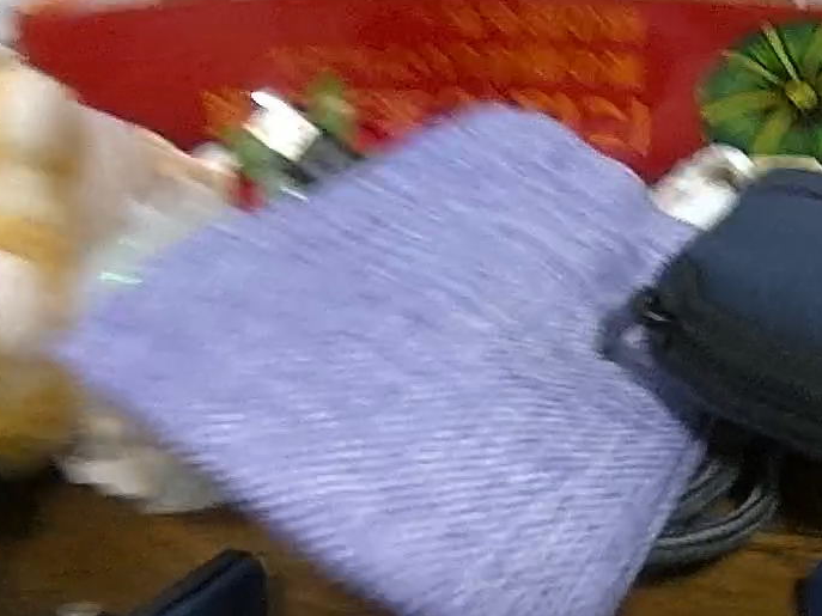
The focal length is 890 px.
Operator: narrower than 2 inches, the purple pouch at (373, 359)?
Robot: no
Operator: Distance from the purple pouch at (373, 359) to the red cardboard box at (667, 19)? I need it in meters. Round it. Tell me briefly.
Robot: Straight-line distance, the red cardboard box at (667, 19) to the purple pouch at (373, 359): 0.17 meters.
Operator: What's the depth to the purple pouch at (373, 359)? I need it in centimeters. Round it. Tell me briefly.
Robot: From where the picture was taken, the purple pouch at (373, 359) is about 14 centimeters away.
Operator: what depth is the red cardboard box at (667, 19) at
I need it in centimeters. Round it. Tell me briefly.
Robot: In camera coordinates, the red cardboard box at (667, 19) has a depth of 26 centimeters.
